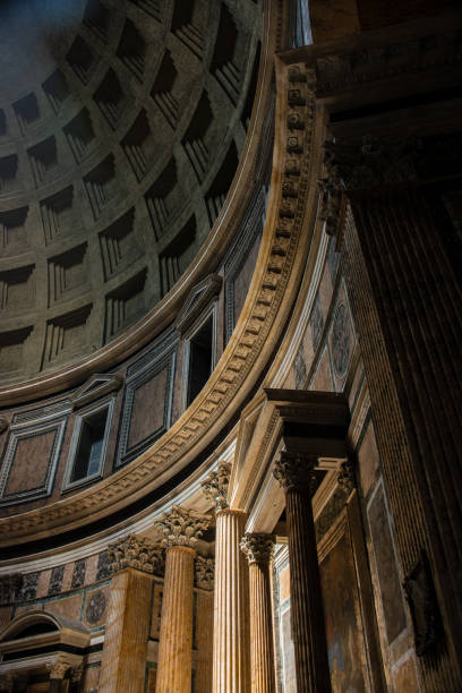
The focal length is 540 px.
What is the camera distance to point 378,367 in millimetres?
4102

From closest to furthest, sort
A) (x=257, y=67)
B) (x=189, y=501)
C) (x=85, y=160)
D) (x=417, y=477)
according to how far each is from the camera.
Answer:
(x=417, y=477), (x=189, y=501), (x=257, y=67), (x=85, y=160)

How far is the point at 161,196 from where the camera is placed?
727 inches

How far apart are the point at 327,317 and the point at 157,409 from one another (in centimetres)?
759

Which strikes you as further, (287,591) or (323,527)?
(287,591)

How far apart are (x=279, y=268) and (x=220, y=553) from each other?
4519 millimetres

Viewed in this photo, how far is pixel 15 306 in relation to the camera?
20406 mm

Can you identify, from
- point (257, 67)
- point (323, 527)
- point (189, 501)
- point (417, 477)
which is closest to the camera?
point (417, 477)

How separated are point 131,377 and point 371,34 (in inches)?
458

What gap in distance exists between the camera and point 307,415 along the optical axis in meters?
6.10

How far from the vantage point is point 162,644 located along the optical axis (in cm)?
981

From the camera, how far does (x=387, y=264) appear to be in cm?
458

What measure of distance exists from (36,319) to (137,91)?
346 inches

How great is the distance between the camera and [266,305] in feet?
30.5

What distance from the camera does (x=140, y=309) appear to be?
690 inches

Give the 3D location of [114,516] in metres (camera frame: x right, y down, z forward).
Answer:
(-2.78, 4.08, 12.91)

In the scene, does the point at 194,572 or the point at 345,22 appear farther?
the point at 194,572

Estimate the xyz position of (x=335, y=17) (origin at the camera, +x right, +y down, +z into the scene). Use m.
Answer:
(1.30, -4.09, 6.71)

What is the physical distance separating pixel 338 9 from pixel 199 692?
37.4 feet

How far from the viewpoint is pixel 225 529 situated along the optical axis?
8.29 meters

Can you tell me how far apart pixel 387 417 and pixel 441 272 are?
4.35ft

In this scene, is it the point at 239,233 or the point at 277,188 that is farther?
the point at 239,233

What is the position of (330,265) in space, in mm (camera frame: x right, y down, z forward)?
(1350, -1103, 7348)
